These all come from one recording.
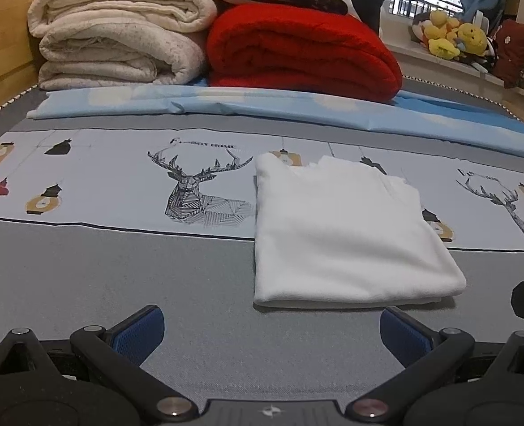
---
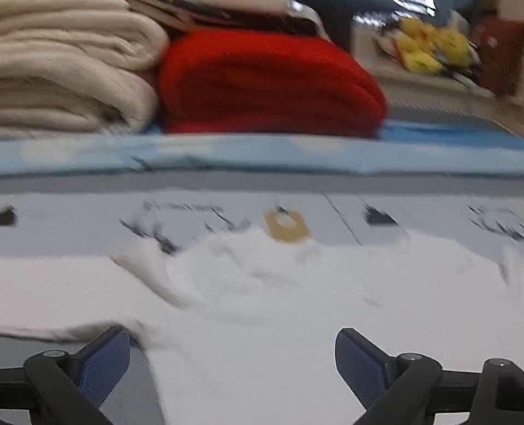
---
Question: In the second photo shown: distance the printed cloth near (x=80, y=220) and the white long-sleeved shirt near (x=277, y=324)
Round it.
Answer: 14 inches

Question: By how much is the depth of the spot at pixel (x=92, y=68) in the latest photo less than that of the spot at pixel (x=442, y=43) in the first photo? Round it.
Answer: 17 inches

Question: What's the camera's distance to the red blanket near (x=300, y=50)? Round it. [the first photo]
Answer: 33 inches

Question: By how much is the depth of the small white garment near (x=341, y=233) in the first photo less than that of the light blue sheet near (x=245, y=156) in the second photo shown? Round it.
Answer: 18 inches

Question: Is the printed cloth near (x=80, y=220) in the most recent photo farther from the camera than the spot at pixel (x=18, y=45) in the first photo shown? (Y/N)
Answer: N

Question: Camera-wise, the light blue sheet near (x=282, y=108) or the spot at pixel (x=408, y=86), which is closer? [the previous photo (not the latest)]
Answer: The light blue sheet near (x=282, y=108)

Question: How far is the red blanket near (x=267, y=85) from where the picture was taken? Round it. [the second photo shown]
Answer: 37 inches

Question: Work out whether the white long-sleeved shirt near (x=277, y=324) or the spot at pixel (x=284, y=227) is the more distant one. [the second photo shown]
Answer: The spot at pixel (x=284, y=227)

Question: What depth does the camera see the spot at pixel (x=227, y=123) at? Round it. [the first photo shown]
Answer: 28 inches

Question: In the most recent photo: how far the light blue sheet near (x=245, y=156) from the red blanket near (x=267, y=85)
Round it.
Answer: 9 inches

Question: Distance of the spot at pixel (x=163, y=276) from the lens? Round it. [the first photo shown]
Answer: 14 inches

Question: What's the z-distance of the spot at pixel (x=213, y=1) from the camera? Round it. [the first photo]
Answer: 33 inches

